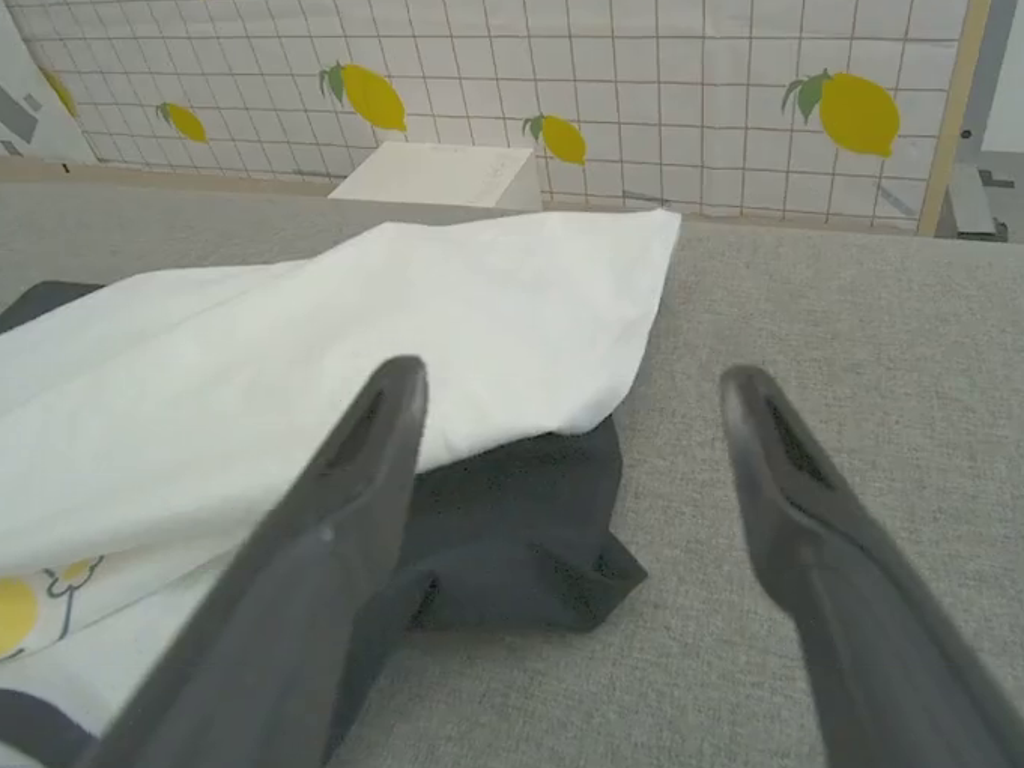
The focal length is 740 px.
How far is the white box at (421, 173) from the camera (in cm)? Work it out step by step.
Real size ≈ 23.9 cm
Edge pixels: (355, 169), (537, 180)
Apparent size = sqrt((537 - 355)^2 + (180 - 169)^2) = 182 px
Depth = focal length * real size / apparent size = 740 * 23.9 / 182 = 97.2 cm
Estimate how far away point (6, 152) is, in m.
1.287
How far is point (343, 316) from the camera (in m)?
0.264
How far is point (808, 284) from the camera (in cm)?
32.7
